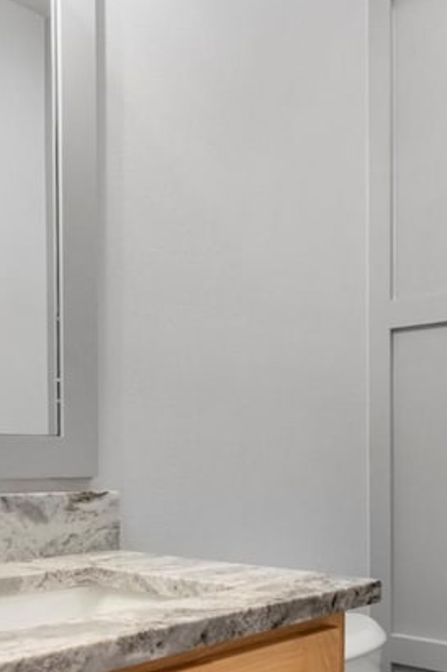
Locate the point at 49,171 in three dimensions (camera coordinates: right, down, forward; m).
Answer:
(-0.26, -0.24, 1.39)

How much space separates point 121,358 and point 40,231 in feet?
0.80

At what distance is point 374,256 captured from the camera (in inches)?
81.6

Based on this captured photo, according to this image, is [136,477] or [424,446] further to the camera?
[424,446]

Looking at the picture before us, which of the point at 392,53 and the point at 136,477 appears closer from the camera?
the point at 136,477

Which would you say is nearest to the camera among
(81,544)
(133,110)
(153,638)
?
(153,638)

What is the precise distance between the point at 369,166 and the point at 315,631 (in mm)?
1453

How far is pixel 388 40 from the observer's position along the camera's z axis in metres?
2.13

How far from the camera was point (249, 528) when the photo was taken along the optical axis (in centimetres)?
166

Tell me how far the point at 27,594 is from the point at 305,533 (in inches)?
33.3

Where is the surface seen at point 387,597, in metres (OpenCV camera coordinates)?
(0.40, 0.64, 1.96)

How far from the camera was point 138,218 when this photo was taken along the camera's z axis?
1.54 metres

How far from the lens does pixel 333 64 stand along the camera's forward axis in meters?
2.05

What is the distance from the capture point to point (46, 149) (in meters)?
1.39

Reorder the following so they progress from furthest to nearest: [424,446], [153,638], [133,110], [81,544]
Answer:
1. [424,446]
2. [133,110]
3. [81,544]
4. [153,638]

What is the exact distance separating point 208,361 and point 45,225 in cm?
41

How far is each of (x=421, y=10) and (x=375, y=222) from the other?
1.59ft

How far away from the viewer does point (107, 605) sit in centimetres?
106

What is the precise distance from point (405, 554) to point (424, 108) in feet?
3.44

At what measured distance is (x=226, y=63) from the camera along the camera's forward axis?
5.75ft

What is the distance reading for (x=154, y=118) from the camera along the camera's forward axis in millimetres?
1591

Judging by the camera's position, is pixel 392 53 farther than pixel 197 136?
Yes

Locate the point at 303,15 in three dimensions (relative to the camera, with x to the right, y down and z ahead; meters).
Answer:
(0.18, -0.68, 1.97)
